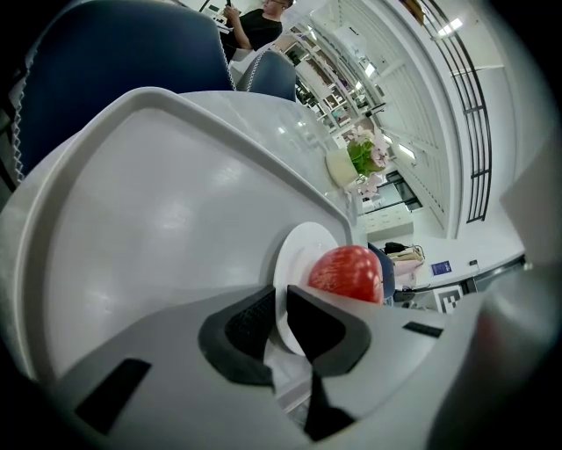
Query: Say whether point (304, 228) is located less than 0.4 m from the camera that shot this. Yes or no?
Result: Yes.
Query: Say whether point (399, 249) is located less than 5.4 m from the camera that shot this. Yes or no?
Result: Yes.
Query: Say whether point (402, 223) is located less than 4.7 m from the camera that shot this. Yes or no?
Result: Yes.
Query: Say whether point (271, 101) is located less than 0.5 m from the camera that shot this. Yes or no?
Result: Yes.
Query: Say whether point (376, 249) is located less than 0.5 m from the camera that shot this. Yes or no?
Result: No.
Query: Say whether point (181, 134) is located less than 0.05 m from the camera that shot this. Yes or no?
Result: No.
